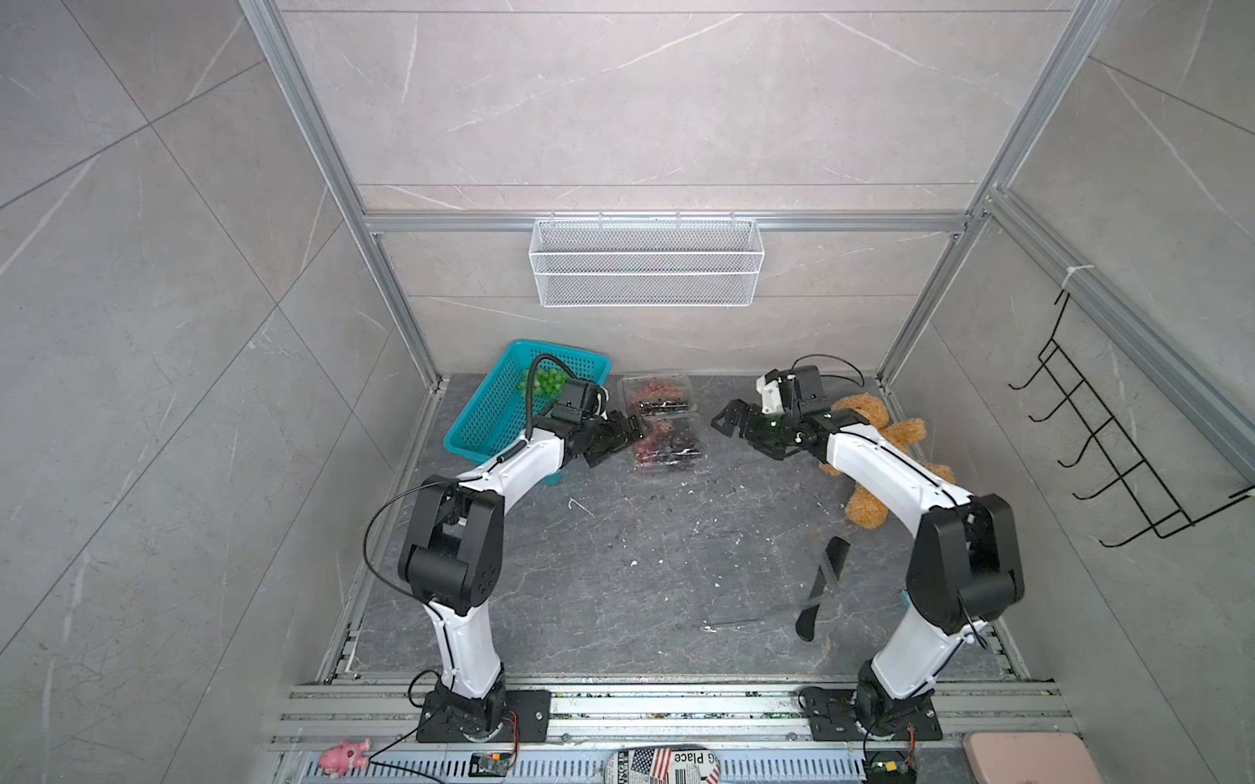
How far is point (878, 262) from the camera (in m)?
1.029
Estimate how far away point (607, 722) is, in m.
0.749
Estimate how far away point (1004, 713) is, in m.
0.772
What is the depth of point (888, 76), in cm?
76.4
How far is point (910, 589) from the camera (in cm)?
53.1
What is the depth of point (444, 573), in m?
0.505
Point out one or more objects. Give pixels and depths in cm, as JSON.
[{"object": "white wire mesh shelf", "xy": [568, 270], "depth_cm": 95.5}, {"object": "pink pig toy", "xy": [336, 760], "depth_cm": 69.3}, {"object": "black wire hook rack", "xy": [1133, 463], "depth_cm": 63.2}, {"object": "black knife", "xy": [836, 550], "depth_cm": 94.7}]
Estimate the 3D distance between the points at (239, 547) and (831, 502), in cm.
102.5
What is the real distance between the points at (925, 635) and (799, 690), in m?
0.315
